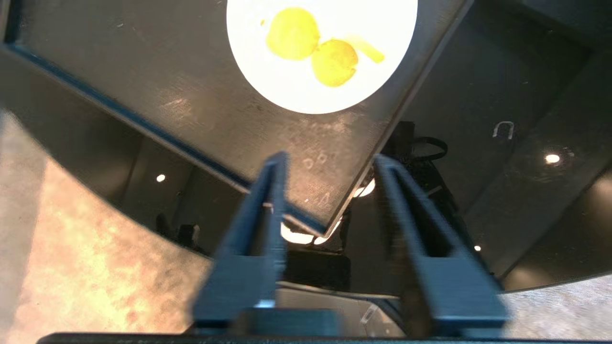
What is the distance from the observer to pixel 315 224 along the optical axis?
268 millimetres

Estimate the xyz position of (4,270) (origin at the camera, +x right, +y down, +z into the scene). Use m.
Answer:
(-1.045, 0.332, 1.049)

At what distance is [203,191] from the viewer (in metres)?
0.298

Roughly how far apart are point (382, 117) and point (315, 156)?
0.203ft

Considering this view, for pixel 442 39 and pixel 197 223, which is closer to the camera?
pixel 442 39

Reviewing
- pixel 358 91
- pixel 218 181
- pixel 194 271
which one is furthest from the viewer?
pixel 194 271

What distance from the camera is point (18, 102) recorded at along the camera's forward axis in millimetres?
324

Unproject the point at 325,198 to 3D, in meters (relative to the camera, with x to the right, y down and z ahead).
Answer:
(0.015, 0.021, 0.261)

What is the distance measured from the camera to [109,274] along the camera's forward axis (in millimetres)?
943

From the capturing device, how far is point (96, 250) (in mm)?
935

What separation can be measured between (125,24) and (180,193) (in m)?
0.159

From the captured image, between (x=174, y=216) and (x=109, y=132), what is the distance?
107 mm

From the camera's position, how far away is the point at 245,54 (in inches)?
8.18

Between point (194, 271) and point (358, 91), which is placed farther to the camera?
point (194, 271)

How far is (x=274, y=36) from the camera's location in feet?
0.764

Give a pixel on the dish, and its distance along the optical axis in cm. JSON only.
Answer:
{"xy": [306, 90], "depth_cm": 22.8}

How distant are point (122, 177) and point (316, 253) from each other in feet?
0.702

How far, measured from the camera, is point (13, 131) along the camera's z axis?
2.993ft
